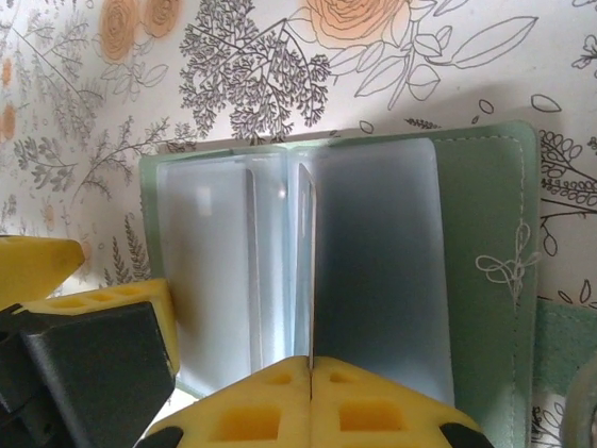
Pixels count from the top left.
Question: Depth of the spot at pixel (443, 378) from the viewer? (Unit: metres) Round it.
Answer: 0.10

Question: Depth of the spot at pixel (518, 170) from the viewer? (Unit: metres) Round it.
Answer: 0.10

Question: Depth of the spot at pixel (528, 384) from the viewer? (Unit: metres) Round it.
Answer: 0.10

